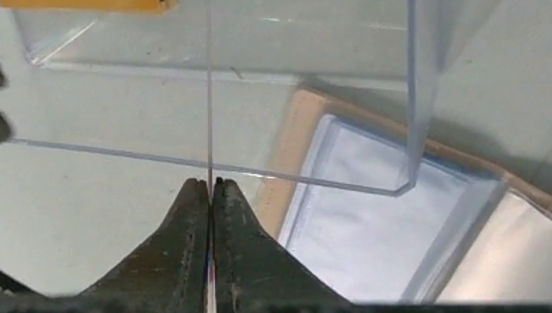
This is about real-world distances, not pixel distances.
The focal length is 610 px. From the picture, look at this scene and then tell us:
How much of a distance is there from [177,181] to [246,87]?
7.3 centimetres

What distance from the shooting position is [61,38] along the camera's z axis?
0.890 feet

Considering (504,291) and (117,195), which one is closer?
(504,291)

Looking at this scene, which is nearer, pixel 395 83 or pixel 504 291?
pixel 395 83

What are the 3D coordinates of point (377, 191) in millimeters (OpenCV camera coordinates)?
(40, 14, 249)

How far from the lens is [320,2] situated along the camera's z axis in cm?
22.0

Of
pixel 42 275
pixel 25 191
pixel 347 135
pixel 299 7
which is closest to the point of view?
pixel 299 7

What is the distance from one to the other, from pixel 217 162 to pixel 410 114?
94 millimetres

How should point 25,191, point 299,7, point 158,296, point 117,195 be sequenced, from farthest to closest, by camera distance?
point 25,191 > point 117,195 > point 299,7 > point 158,296

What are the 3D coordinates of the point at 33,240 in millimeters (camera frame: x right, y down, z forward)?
(-156, 54, 377)

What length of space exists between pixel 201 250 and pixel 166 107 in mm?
183

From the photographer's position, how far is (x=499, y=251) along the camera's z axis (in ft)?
0.804

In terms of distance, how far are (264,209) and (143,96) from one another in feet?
0.253

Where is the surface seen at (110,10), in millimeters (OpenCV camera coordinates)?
(-68, -60, 239)

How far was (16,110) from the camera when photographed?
312mm

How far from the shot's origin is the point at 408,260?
0.263 m

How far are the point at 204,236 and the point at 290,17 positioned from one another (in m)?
0.141

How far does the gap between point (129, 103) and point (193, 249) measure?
0.194m

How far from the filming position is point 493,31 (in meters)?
0.206

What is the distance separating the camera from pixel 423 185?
0.790 ft

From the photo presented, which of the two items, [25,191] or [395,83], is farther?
[25,191]

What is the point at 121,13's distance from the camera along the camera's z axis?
25.2cm

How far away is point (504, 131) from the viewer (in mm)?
225
